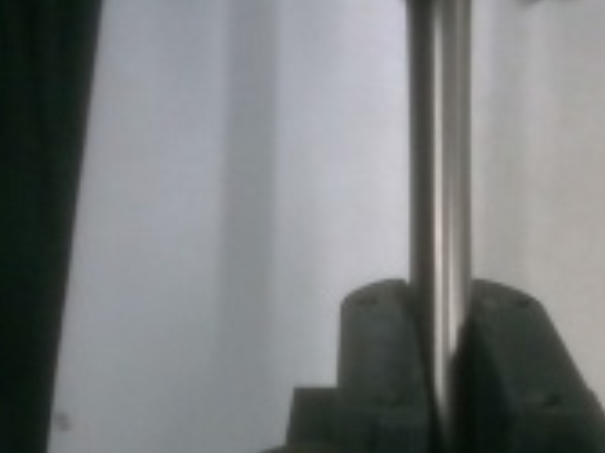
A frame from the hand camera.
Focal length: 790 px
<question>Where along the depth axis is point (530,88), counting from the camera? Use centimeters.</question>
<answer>Somewhere near 17.1 centimeters.</answer>
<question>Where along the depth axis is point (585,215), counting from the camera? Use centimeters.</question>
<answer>Somewhere near 16.4 centimeters.</answer>
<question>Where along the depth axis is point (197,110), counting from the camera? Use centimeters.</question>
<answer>Somewhere near 15.9 centimeters.</answer>
